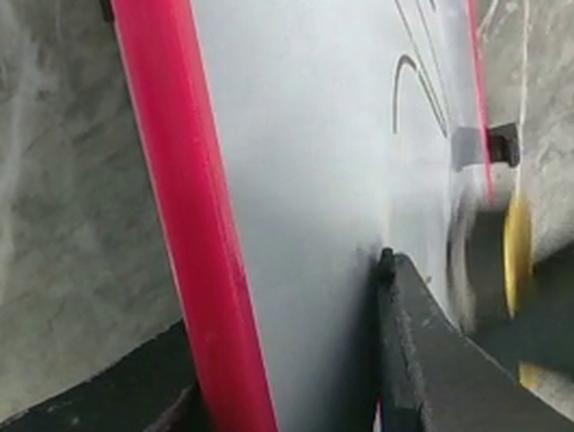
Which one is more in the foreground, pixel 413,275 or pixel 443,255?
Options: pixel 443,255 | pixel 413,275
pixel 413,275
Is pixel 203,342 at a shallower depth than pixel 551,11?
Options: No | Yes
Yes
For pixel 536,100 and pixel 212,234, which is farther from the camera?
Options: pixel 212,234 | pixel 536,100
pixel 536,100
What is the depth value of pixel 212,29?
Options: 5.0 centimeters | 13.2 centimeters | 8.1 centimeters
8.1 centimeters
Distance, pixel 443,255 to pixel 203,342?
Options: 7.3 centimeters | 14.2 centimeters | 27.6 centimeters
14.2 centimeters
Distance, pixel 536,100 to pixel 212,29?
Options: 77.4 centimeters | 37.4 centimeters
37.4 centimeters
